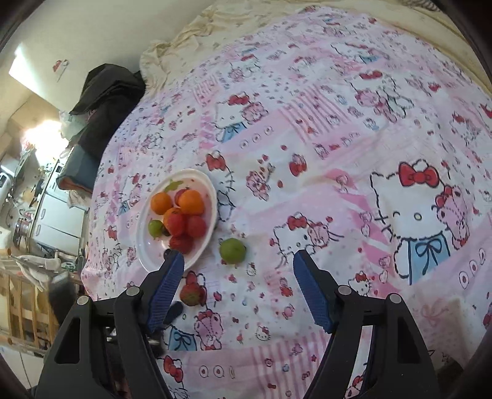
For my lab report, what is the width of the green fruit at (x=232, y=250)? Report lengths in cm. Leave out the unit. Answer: 3.4
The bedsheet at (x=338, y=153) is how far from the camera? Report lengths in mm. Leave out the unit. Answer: 203
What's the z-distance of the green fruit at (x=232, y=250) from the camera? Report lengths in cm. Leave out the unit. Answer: 22.6
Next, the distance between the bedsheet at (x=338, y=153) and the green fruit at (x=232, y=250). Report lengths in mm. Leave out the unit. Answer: 177
